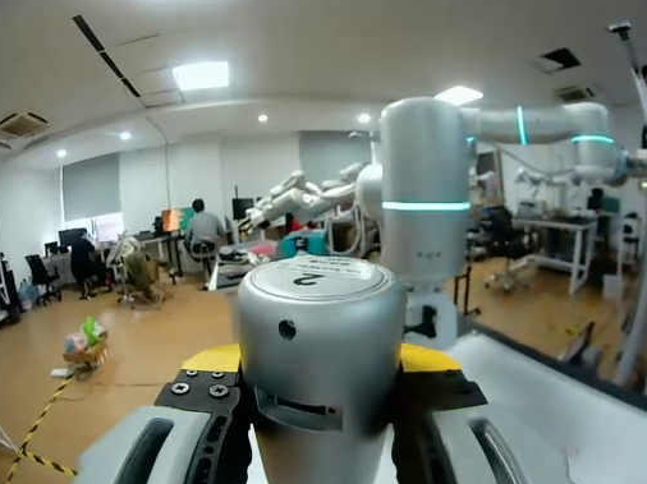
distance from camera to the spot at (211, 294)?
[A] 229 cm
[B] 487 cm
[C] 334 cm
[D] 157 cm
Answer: [C] 334 cm
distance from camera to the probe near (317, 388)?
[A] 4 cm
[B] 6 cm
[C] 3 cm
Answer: [B] 6 cm
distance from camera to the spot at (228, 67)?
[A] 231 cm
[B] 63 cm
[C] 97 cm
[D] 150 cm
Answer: [A] 231 cm
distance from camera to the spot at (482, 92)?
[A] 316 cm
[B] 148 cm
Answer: [A] 316 cm
